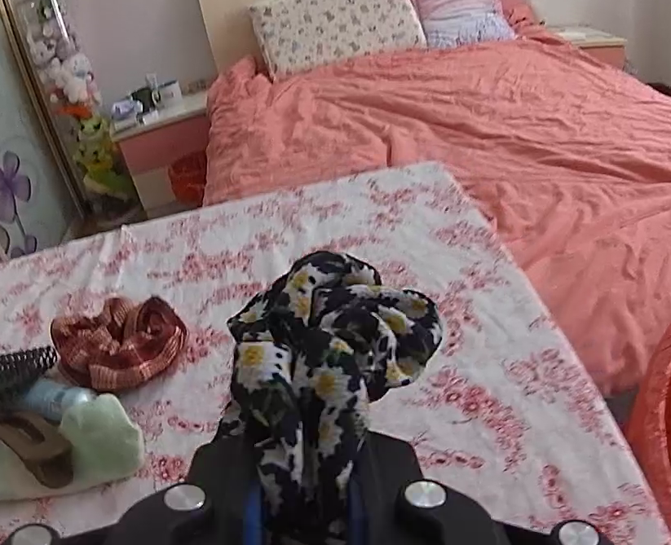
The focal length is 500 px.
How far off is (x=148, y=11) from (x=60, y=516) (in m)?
2.27

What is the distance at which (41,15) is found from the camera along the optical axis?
1.69m

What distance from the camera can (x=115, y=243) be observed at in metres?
0.47

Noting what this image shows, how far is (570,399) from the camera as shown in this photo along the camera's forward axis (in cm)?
24.2

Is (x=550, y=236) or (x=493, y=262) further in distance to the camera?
(x=550, y=236)

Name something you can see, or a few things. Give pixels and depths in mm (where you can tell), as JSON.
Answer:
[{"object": "black bristle brush", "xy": [15, 378], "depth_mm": 292}, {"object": "rust-coloured checked scrunchie", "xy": [121, 341]}, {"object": "pale green cloth", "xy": [101, 443], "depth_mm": 234}, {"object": "light blue tube", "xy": [60, 398], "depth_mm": 271}]

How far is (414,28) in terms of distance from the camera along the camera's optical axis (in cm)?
190.5

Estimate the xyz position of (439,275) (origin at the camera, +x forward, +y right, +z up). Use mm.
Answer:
(346, 72, -2)

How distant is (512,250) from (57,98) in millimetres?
2016

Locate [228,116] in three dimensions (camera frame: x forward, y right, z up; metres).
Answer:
(1.571, -0.347, 0.514)

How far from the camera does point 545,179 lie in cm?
96.0

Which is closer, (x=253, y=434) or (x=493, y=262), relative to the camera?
(x=253, y=434)

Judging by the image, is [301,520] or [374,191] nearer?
[301,520]

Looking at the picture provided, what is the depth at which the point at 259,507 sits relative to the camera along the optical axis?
0.272 feet

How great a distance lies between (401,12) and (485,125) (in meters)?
0.97

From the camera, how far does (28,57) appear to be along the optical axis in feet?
6.10

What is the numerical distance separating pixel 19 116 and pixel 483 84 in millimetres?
1915

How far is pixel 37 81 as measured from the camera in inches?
76.33
